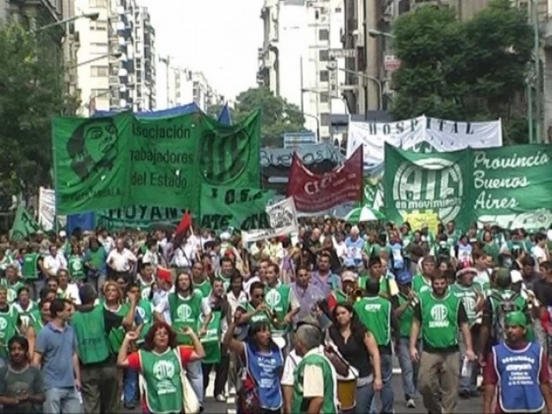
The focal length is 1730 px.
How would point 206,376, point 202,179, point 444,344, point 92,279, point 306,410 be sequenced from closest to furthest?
point 306,410
point 444,344
point 206,376
point 202,179
point 92,279

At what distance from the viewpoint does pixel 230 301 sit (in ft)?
51.6

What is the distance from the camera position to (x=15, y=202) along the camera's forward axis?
53.2 meters

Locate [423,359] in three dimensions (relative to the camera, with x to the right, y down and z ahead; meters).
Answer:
(1.19, 1.23, 13.95)

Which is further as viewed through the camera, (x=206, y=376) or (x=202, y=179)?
(x=202, y=179)

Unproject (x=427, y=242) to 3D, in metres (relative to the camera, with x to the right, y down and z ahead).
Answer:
(2.09, 0.49, 23.89)

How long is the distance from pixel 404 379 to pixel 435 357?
8.15ft

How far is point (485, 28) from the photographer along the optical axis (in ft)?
170

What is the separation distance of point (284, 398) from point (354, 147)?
93.4 ft

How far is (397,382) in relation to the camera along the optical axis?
60.1 ft

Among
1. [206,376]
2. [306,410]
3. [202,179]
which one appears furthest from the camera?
[202,179]

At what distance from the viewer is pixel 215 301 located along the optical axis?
15695 mm

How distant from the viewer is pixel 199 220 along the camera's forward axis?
69.9 ft

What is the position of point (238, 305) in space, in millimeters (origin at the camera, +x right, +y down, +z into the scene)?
(-325, 856, 15000)

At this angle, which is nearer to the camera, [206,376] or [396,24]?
[206,376]

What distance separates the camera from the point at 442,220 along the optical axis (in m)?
24.2

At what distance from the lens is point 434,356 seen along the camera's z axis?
13.9 m

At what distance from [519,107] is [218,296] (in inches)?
1656

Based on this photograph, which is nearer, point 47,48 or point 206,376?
point 206,376

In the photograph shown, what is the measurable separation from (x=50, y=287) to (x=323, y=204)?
516 inches

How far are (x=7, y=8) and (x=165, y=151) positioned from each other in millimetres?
47737

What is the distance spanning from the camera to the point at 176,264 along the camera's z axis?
75.7 ft

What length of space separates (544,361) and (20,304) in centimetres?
584
